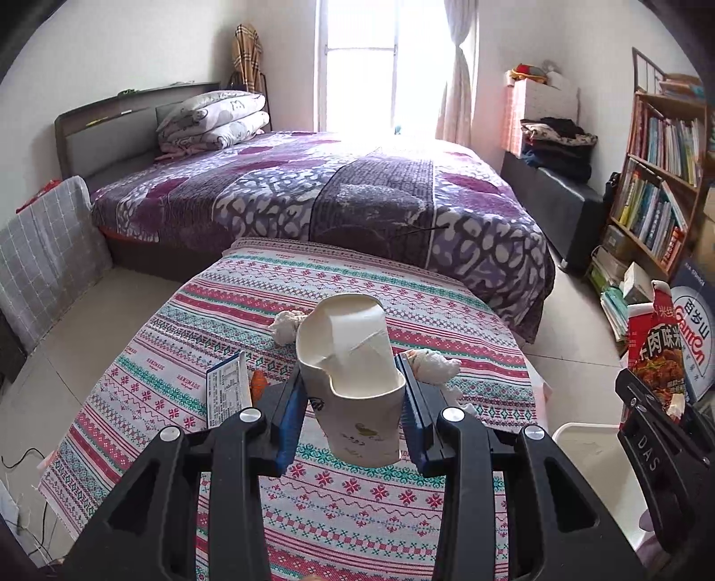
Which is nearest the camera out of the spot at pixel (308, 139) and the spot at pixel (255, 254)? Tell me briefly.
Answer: It looks like the spot at pixel (255, 254) is nearer.
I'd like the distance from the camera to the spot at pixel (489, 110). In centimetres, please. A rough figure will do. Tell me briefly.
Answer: Close to 174 cm.
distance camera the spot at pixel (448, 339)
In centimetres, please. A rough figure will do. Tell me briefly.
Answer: The depth is 37 cm.
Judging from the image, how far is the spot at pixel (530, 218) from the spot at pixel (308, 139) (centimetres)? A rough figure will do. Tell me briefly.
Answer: That's roughly 130 cm.
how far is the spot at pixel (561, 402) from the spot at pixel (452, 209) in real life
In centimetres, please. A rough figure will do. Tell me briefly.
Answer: Roughly 58 cm.
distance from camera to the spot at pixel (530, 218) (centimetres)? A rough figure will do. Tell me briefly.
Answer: Maybe 57 cm.
